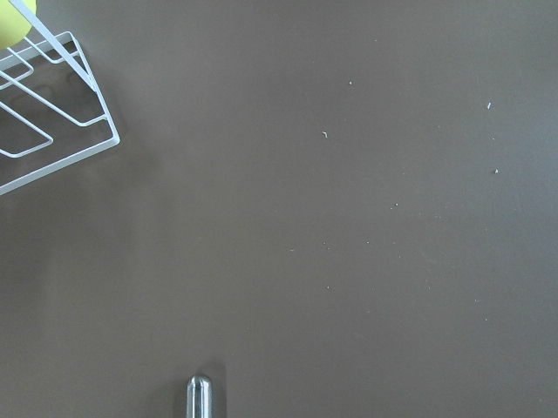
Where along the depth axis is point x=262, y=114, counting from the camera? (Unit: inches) Roughly 16.6 inches.
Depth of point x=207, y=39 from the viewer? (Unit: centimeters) Roughly 43.7 centimeters.
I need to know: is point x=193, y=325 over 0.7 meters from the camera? No.
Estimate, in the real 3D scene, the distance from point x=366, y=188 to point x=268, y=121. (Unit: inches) approx 4.8 inches
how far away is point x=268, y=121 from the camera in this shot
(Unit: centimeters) About 42.2 centimeters.
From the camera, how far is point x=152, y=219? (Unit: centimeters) The camera is 40.2 centimeters from point x=152, y=219.
